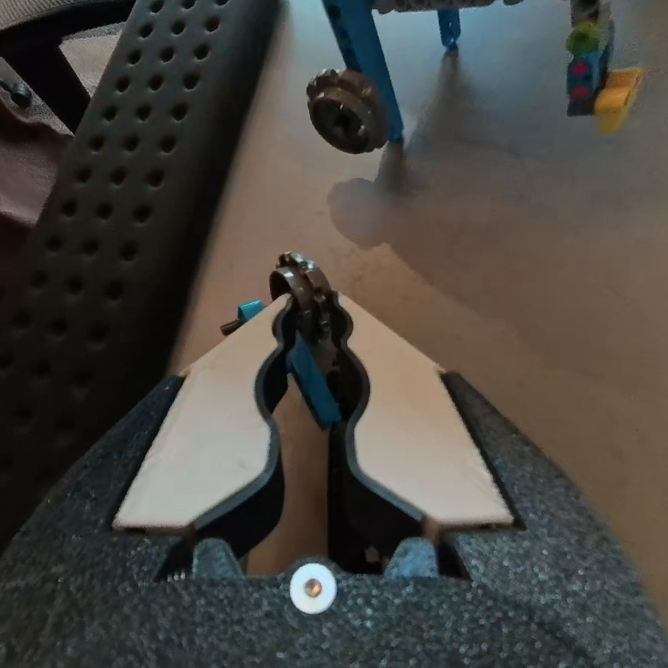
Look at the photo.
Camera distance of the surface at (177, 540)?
60 millimeters
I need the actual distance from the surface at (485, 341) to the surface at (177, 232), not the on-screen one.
154 millimeters
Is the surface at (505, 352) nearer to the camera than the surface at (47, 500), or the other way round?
The surface at (47, 500)
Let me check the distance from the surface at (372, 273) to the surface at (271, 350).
94 millimeters
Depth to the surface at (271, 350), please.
102 millimeters
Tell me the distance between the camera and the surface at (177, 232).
194 millimeters
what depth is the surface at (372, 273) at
184 millimeters
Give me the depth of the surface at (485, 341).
164 millimeters
